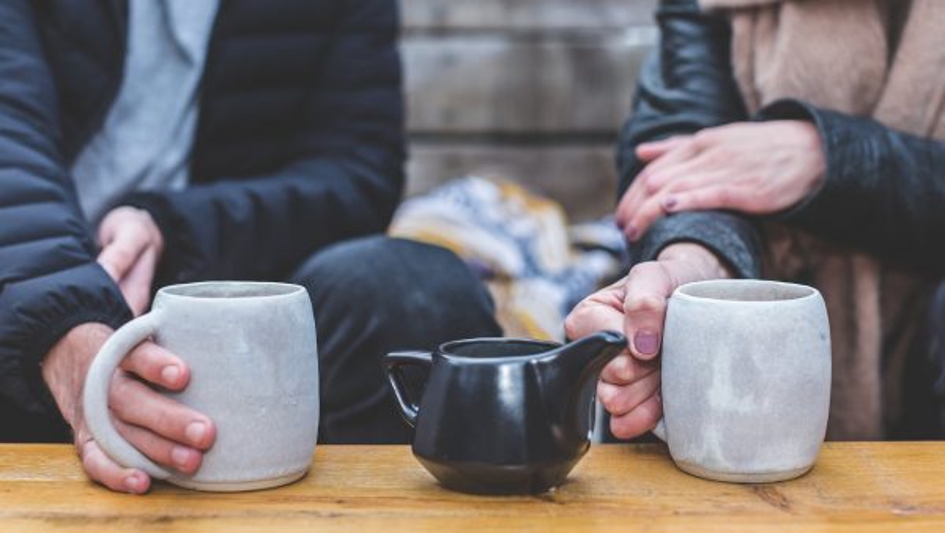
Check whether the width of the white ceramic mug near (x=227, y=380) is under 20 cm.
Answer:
yes
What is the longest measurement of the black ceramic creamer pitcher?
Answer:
about 11.5 cm
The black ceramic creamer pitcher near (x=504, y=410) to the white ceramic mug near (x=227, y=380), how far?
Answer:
about 14.5 cm
